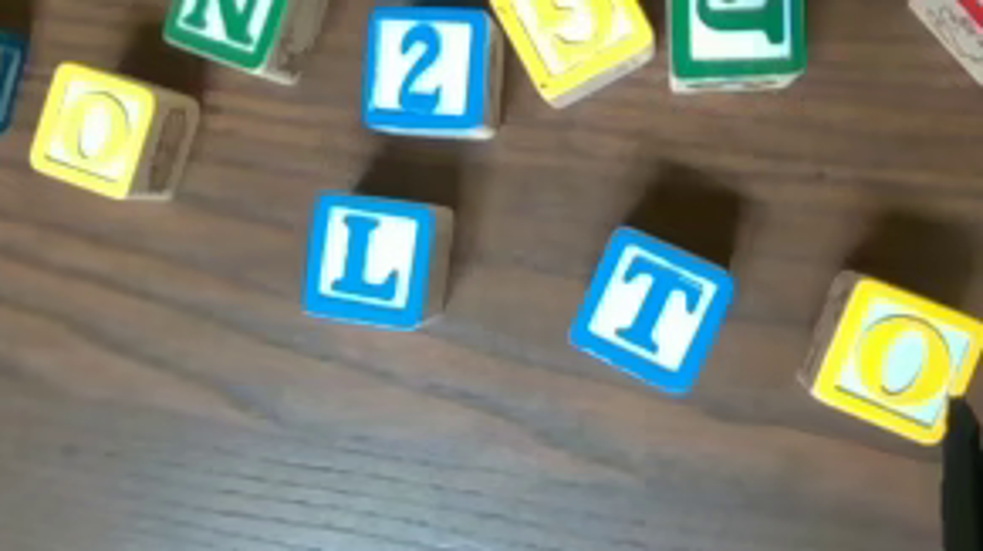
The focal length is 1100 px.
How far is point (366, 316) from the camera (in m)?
0.269
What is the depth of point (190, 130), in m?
0.310
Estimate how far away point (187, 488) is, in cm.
31.0
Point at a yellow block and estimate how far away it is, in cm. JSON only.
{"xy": [569, 8], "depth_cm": 26.2}
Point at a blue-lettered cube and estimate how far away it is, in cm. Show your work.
Position in the image: (657, 299)
Edge pixels: (594, 285), (714, 338)
Size in the image = √((714 − 594)² + (338 − 285)²) = 131 px
Actual size ≈ 3.0 cm
Distance from the camera = focal length × actual size / size in the image = 1100 × 3.0 / 131 = 25.2 cm
